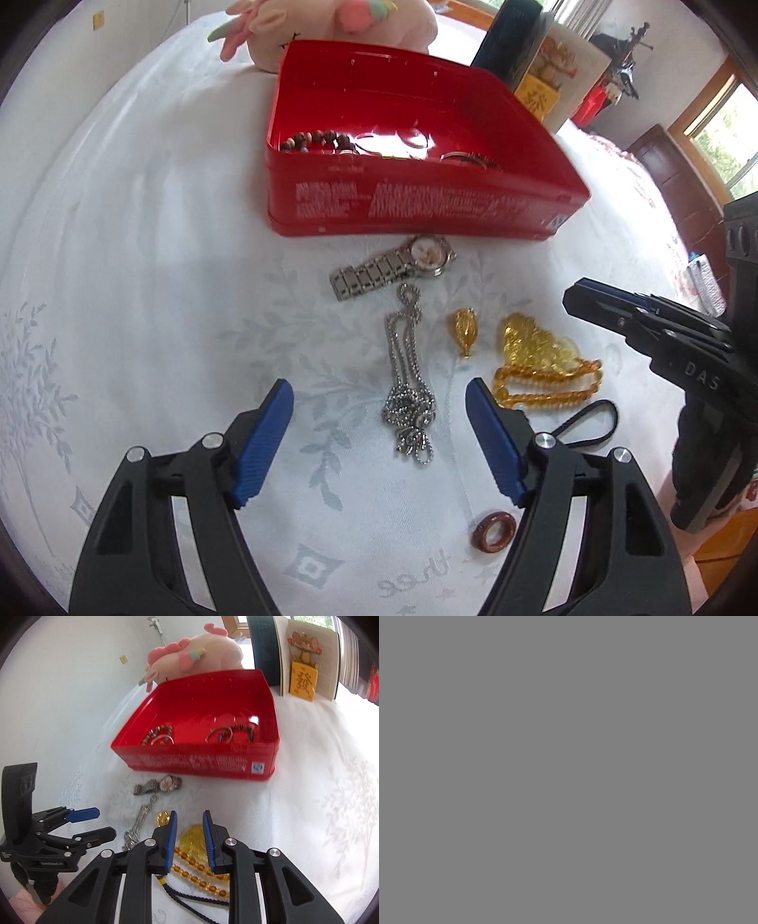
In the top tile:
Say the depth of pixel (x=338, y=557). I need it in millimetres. approximately 114 mm
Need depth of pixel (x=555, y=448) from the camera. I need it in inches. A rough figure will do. approximately 3 in
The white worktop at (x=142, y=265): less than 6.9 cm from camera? no
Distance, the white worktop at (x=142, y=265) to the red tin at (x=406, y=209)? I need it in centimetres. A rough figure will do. approximately 18 cm
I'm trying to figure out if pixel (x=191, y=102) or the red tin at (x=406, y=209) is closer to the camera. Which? the red tin at (x=406, y=209)
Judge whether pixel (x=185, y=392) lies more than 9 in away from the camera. no
